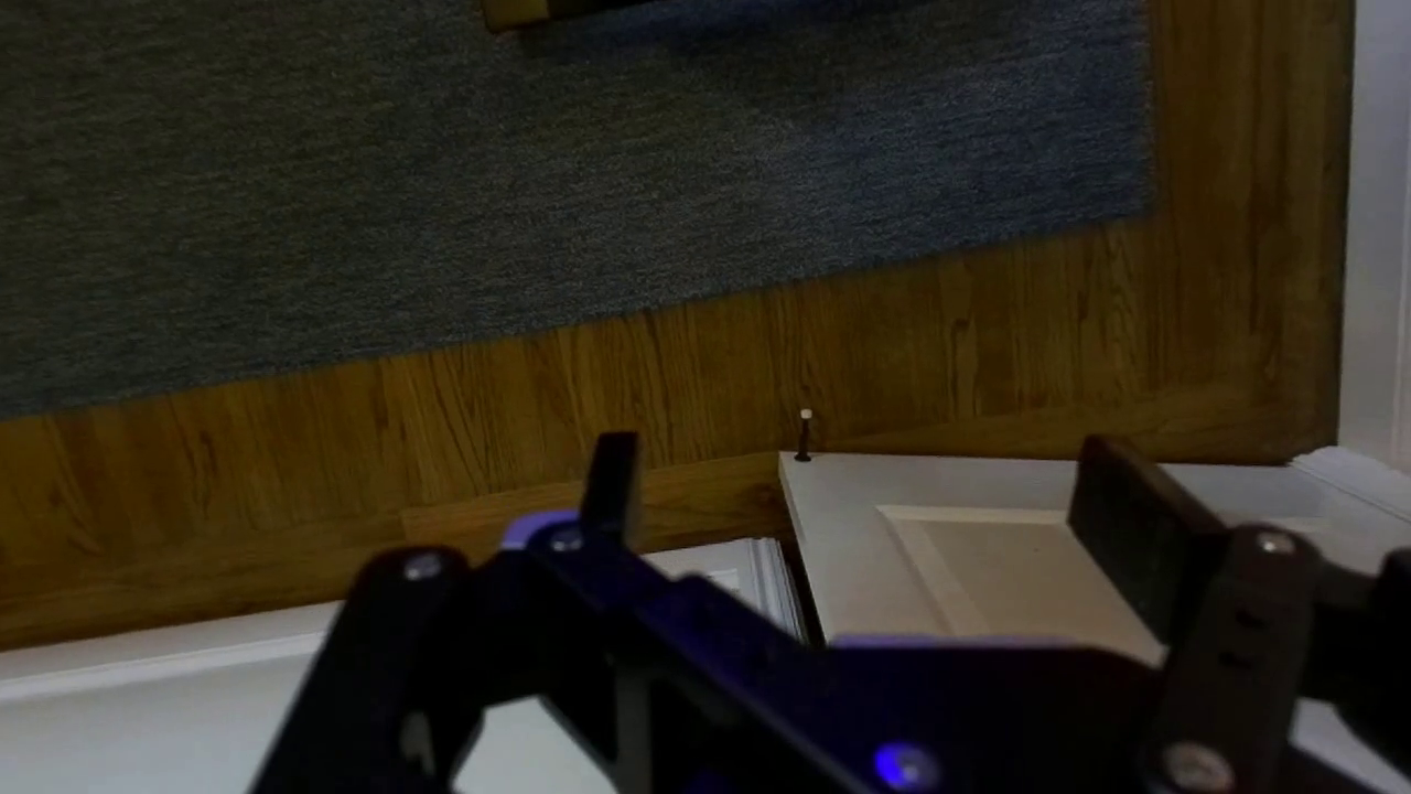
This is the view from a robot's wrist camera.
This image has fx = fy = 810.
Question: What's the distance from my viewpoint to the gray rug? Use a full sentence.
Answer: Looking through the camera, the gray rug is about 114.3 cm away.

